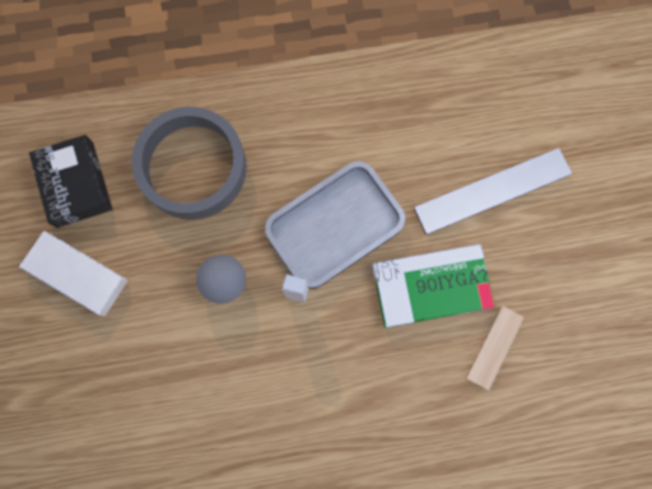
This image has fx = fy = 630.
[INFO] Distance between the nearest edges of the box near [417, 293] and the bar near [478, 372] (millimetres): 7 mm
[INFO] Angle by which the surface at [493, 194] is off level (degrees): 0°
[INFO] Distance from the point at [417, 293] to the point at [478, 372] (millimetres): 81 mm
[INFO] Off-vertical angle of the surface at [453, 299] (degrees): 90°
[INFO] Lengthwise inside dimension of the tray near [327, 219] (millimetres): 97 mm
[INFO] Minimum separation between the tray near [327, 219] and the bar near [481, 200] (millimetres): 12 mm
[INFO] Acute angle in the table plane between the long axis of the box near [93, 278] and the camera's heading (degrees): 62°
